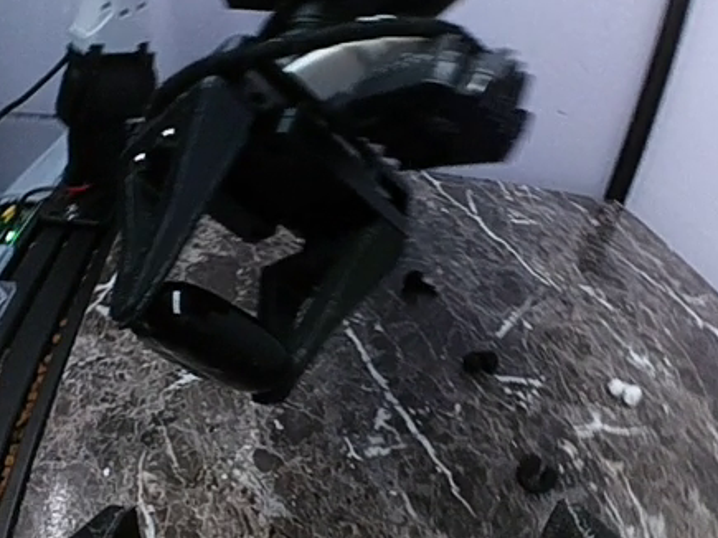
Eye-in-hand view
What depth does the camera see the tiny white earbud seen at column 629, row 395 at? The depth is 40.0 centimeters.
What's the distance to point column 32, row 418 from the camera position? Somewhere near 28.0 centimeters.
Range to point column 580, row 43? I'd estimate 75.8 centimeters.
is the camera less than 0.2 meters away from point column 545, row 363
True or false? False.
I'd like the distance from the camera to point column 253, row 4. That's 26.2 centimeters.
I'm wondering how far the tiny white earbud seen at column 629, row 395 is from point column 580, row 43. About 57.4 centimeters, straight-line.
